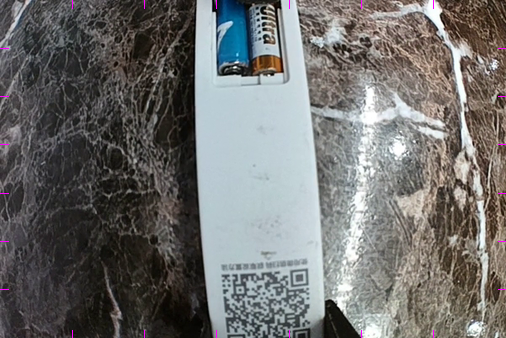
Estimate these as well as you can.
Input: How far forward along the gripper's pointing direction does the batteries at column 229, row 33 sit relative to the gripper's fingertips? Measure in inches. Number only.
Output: 1.4
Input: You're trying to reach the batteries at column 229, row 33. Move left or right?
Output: left
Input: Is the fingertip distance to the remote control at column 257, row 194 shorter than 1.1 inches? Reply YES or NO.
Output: NO.
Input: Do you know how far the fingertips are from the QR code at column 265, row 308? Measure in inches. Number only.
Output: 0.8
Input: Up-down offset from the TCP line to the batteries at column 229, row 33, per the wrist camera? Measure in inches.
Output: up: 3.5
